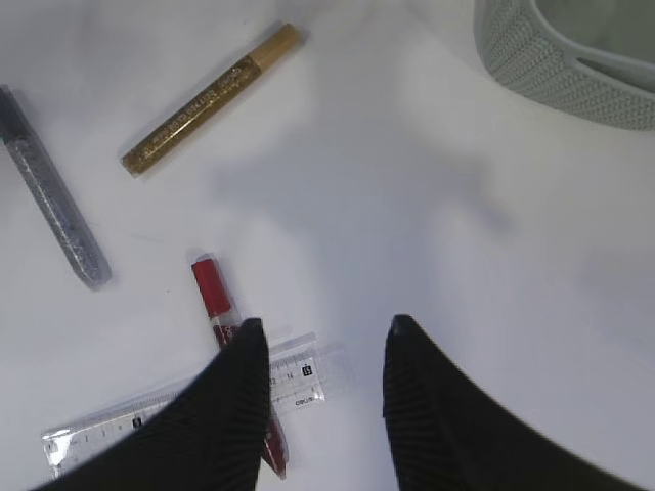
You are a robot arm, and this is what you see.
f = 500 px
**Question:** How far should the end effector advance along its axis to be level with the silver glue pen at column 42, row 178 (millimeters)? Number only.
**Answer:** 181

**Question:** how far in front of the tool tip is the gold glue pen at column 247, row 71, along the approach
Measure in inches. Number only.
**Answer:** 8.4

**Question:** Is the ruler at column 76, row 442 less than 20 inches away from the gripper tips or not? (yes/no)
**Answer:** yes

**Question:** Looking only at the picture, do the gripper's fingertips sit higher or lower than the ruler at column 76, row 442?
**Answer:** higher

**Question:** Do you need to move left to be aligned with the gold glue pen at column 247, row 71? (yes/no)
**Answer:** yes

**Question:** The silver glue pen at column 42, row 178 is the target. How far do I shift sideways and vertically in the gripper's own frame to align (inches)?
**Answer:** left 6.2; down 0.9

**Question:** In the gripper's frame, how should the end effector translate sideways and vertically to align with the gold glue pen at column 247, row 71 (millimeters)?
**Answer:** left 42; up 33

